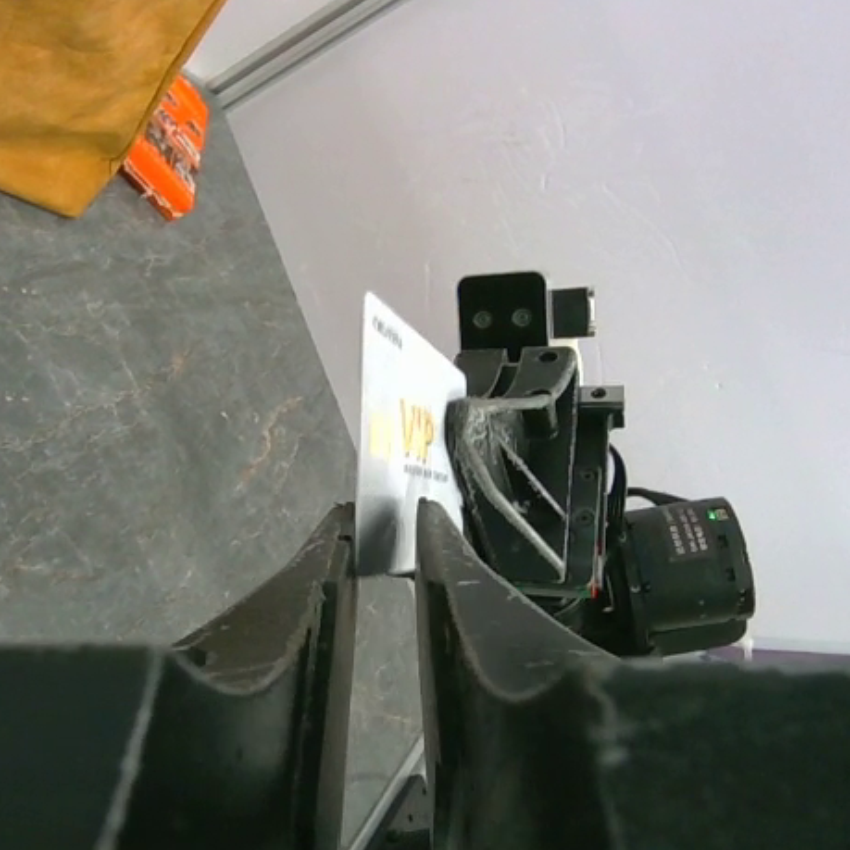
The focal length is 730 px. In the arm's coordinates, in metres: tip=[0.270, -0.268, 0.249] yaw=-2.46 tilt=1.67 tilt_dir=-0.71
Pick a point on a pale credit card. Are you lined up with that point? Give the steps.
Pale credit card: at (410, 380)
Spot straight below the gripper: (384, 525)
Gap right in the picture ≈ -0.013 m, after correcting for the viewing angle (in raw pixels, the point is right of the landing spot)
Gap up in the picture ≈ 0.026 m
Picture right, in the arm's axes = (cos(yaw), sin(yaw)) = (cos(-2.46), sin(-2.46)) = (-0.777, -0.630)
Picture up, in the arm's axes = (-sin(yaw), cos(yaw)) = (0.630, -0.777)
Move = gap right × picture right + gap up × picture up = -0.013 × (-0.777, -0.630) + 0.026 × (0.630, -0.777) = (0.026, -0.012) m
Target = tip + move = (0.270, -0.268) + (0.026, -0.012) = (0.296, -0.280) m
Length of the move = √(0.026² + (-0.012)²) = 0.029 m
Lined up (within 0.02 m)? 0.029 ≥ 0.02, so no
